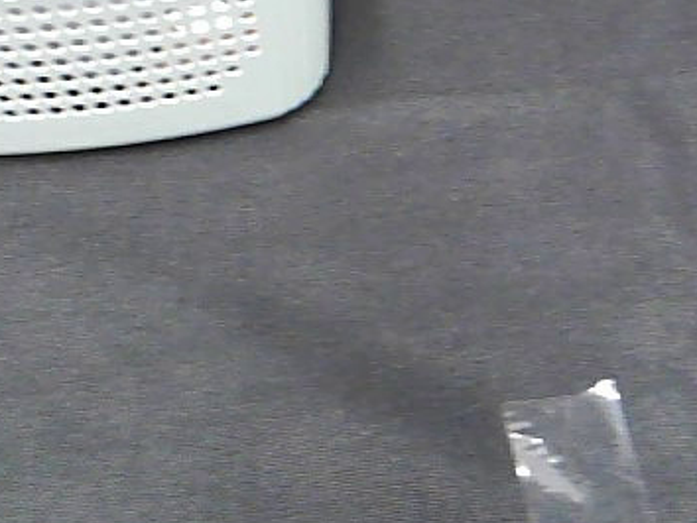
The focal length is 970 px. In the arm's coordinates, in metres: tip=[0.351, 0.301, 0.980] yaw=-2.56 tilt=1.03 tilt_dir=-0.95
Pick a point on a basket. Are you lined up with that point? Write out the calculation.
Basket: pixel (77, 26)
Spot straight below the gripper: below the image
Error right in the image ≈ -0.119 m
Error up in the image ≈ 0.248 m
Image right, in the arm's axes = (cos(yaw), sin(yaw)) = (cos(-2.56), sin(-2.56)) = (-0.836, -0.549)
Image up, in the arm's axes = (-sin(yaw), cos(yaw)) = (0.549, -0.836)
Move = error right × image right + error up × image up = -0.119 × (-0.836, -0.549) + 0.248 × (0.549, -0.836) = (0.236, -0.142) m
Goal = tip + move = (0.351, 0.301) + (0.236, -0.142) = (0.587, 0.159) m
Distance to move = √(0.236² + (-0.142)²) = 0.275 m
Lined up (within 0.02 m)? 0.275 ≥ 0.02, so no
